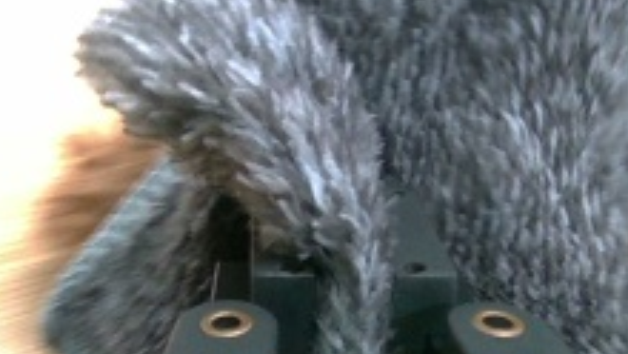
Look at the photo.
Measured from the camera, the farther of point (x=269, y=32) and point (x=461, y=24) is point (x=461, y=24).
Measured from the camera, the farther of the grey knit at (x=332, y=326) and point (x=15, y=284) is point (x=15, y=284).
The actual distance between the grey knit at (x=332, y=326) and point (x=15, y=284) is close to 13.1 cm.
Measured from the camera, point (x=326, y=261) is 8.7 cm away.
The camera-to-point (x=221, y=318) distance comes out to 7.7 cm.
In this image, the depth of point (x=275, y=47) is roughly 9.6 cm.
